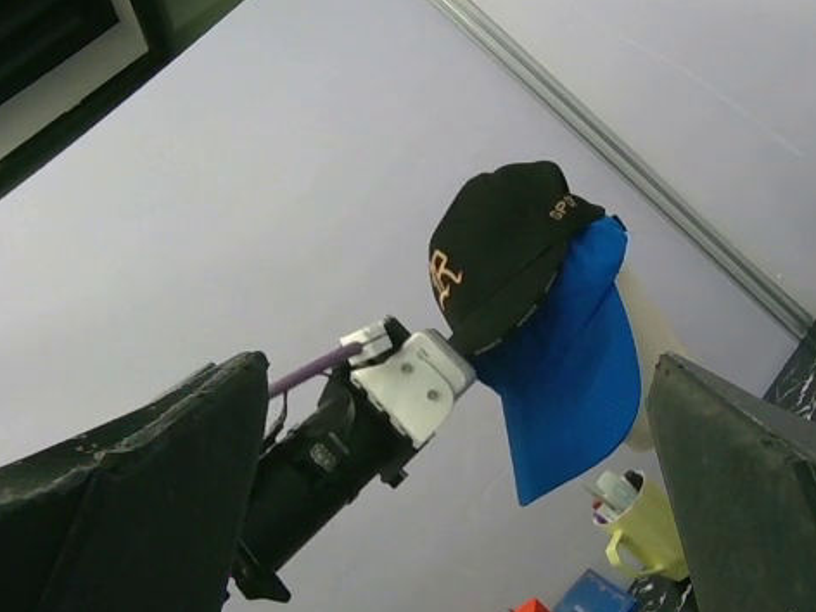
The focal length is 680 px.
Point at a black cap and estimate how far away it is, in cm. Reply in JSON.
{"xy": [505, 230], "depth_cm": 54.2}
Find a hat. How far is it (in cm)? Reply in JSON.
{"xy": [566, 376], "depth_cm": 50.5}
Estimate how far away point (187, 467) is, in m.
0.107
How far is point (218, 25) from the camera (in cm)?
96.7
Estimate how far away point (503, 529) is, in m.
0.864
